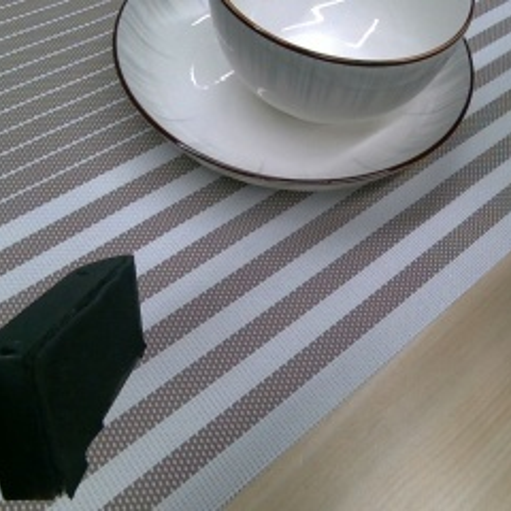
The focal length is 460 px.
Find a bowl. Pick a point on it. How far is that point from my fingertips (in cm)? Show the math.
Where the fingertips would meet: at (333, 286), depth ~ 11.4 cm
Bowl: at (335, 58), depth ~ 16.7 cm
Ahead = object depth - fingertip depth = 16.7 - 11.4 = 5.3 cm
Right of the fingertips ~ 0.5 cm
Down from the fingertips ~ -7.9 cm
Straight-line distance = sqrt(ahead**2 + right**2 + down**2) = sqrt(5.3**2 + 0.5**2 + (-7.9)**2) = 9.5 cm
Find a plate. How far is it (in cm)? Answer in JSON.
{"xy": [275, 152], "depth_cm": 22.9}
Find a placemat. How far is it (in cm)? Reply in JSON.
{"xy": [15, 179], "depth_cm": 21.6}
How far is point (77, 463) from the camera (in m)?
0.071
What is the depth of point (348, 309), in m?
0.203
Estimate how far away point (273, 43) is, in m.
0.169
